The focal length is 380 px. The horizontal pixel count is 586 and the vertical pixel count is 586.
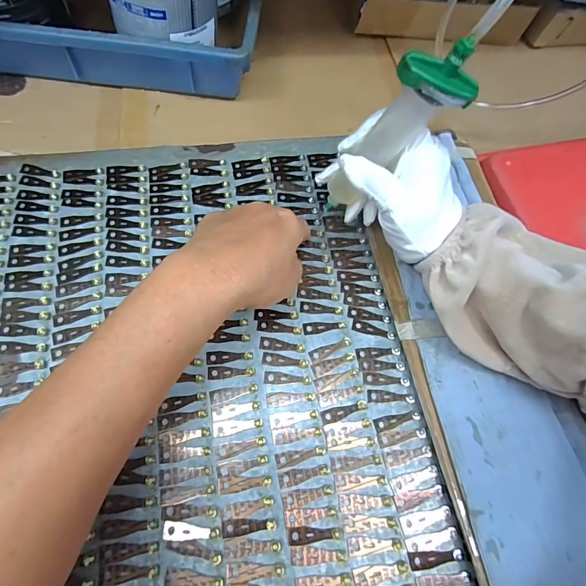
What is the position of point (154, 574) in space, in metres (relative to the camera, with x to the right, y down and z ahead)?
(-0.084, 0.168, 0.235)

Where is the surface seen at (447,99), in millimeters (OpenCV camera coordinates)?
(87, -111, 218)

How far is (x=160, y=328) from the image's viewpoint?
177mm

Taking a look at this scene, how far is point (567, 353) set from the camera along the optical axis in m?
0.259

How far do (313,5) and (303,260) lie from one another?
40.4 cm

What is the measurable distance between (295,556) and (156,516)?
0.091m

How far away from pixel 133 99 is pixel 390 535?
0.458m

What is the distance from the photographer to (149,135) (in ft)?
1.233

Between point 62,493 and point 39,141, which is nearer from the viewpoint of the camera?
point 62,493

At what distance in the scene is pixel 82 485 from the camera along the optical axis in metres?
0.156

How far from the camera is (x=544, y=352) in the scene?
0.269m

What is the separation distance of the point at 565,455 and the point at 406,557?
0.132 m

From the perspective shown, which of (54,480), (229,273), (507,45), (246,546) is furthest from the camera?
(507,45)

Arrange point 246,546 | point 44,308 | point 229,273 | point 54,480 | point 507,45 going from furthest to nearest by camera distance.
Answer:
point 507,45 > point 44,308 > point 246,546 > point 229,273 > point 54,480

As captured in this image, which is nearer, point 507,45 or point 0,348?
point 0,348

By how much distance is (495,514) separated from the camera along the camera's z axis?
26.7 cm

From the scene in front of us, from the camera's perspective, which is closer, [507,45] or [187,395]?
[187,395]

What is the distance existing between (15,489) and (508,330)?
291 mm

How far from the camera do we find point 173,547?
0.794 feet

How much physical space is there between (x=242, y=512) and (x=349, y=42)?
530mm

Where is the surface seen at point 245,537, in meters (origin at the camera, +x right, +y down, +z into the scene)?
(-0.031, 0.153, 0.251)

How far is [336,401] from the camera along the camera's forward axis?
0.290 m

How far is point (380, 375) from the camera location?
0.991 ft
